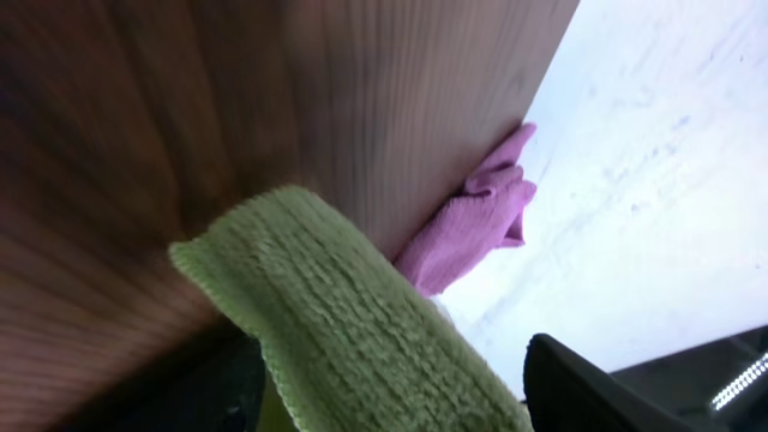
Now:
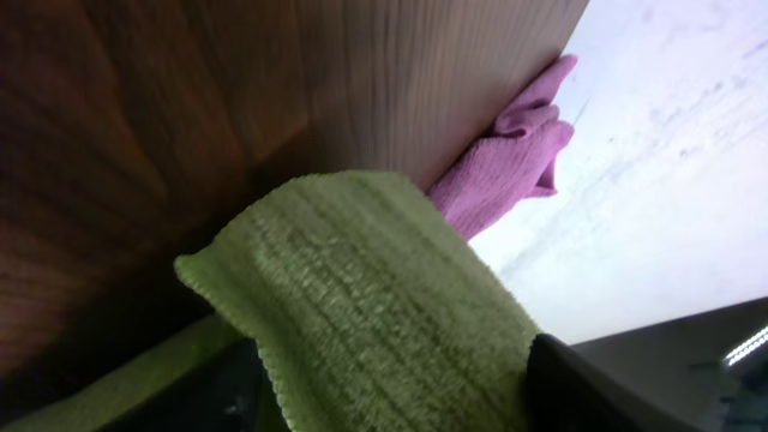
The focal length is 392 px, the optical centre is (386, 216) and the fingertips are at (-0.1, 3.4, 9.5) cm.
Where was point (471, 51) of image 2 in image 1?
[440, 114]
